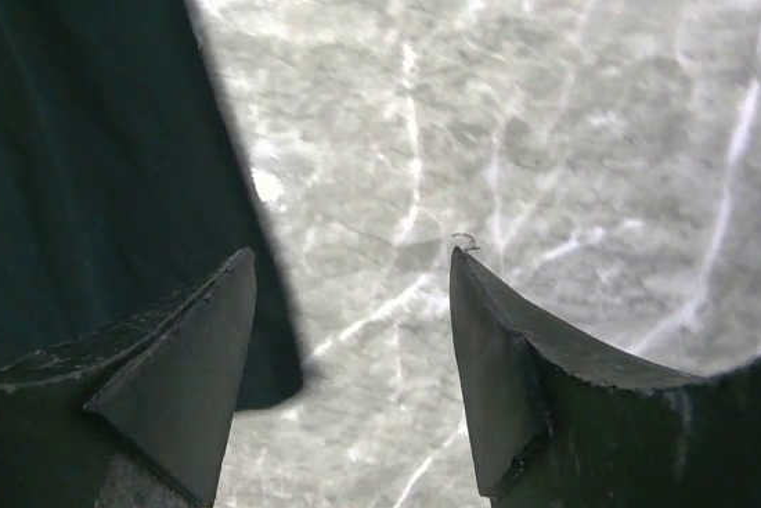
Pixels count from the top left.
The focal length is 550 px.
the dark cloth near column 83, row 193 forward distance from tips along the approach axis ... 8.4 cm
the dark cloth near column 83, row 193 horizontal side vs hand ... Left
